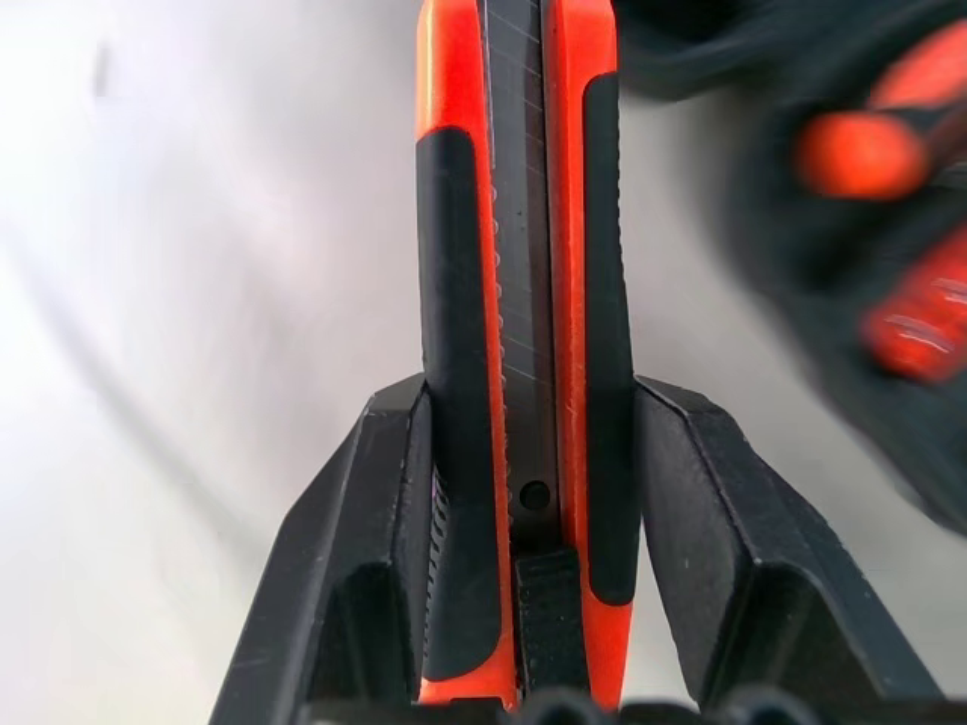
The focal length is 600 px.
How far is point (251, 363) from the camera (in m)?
0.17
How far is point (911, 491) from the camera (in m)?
0.15
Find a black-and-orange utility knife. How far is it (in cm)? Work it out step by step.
Location: (522, 280)
Edges: (424, 353), (630, 352)
Apparent size = √((630 - 424)² + (353 - 352)²) = 206 px
True size ≈ 3.2 cm
Depth = focal length · true size / apparent size = 600 · 3.2 / 206 = 9.3 cm
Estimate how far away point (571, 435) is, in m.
0.09
